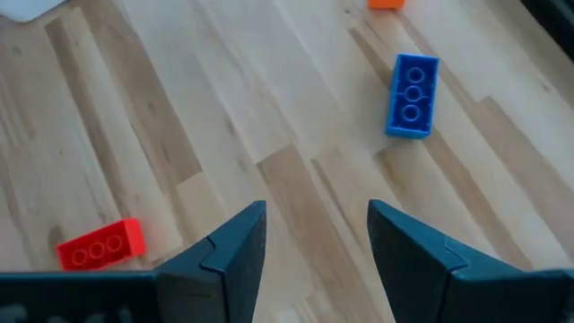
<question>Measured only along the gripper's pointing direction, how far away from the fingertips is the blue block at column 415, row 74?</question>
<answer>15.0 centimetres</answer>
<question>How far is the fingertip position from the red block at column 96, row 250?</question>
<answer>22.8 centimetres</answer>
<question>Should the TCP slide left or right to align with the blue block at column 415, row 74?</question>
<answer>Right</answer>
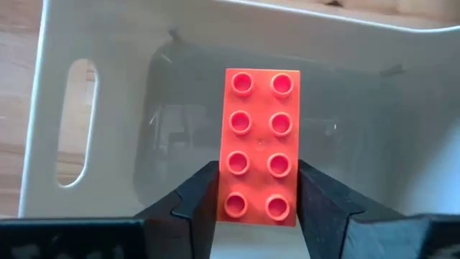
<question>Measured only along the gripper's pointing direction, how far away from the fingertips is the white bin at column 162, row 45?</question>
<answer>7.5 centimetres</answer>
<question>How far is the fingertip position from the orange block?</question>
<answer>1.8 centimetres</answer>
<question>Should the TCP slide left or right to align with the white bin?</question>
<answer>Left</answer>
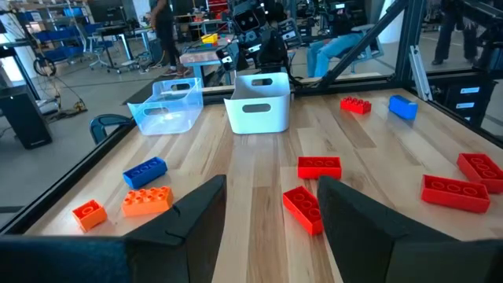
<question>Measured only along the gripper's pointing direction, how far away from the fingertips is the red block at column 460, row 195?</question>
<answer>16.5 centimetres</answer>
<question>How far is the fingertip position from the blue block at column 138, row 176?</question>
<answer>36.3 centimetres</answer>
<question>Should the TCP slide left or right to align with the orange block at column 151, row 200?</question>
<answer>Left</answer>
